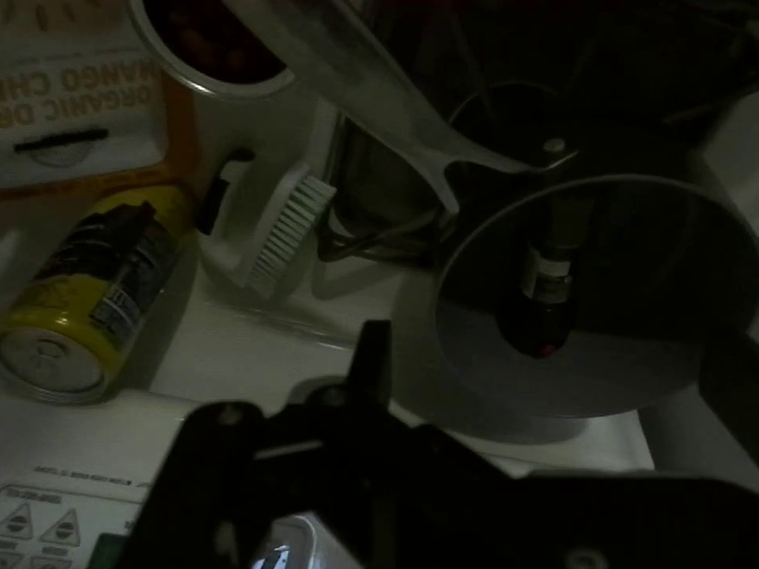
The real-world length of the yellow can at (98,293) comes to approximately five inches.
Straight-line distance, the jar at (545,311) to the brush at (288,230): seven inches.
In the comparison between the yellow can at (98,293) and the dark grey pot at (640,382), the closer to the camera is the yellow can.
